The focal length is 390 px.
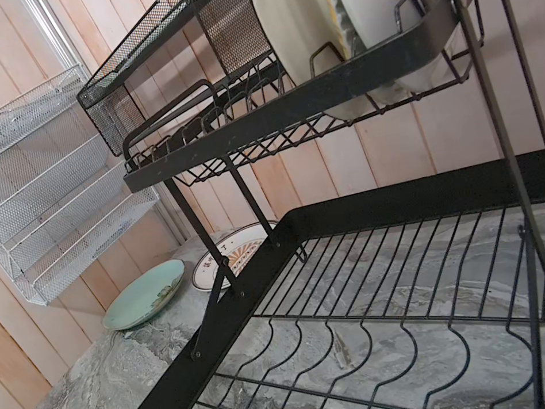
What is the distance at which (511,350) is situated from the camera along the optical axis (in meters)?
0.350

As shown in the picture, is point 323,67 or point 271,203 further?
point 271,203

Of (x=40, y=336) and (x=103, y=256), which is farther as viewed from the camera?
(x=103, y=256)

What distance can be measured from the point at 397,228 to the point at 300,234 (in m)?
0.117

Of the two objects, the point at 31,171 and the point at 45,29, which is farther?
the point at 45,29

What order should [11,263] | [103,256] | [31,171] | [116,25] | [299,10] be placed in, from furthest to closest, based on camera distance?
1. [103,256]
2. [116,25]
3. [31,171]
4. [11,263]
5. [299,10]

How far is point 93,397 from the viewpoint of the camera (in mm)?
524

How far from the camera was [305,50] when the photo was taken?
244mm

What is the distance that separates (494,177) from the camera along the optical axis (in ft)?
1.495

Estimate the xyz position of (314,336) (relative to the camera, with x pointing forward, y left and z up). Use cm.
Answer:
(44.6, -4.2, -13.8)

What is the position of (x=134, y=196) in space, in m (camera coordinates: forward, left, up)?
(0.762, 0.283, 0.018)

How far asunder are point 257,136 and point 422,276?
271 millimetres

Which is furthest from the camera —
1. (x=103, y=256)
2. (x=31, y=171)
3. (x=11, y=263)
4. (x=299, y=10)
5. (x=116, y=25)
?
(x=103, y=256)

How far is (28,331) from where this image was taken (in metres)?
0.653

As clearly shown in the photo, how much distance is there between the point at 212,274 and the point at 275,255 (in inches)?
7.21

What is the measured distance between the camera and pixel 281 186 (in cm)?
76.3

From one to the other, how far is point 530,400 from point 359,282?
198 mm

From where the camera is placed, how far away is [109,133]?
0.722m

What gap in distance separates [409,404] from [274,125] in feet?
0.768

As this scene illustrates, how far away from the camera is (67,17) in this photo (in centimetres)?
78.6

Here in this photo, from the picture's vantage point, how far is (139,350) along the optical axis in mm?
584

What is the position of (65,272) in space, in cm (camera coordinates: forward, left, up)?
(63.0, 37.5, -11.4)

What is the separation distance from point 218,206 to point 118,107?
290 mm
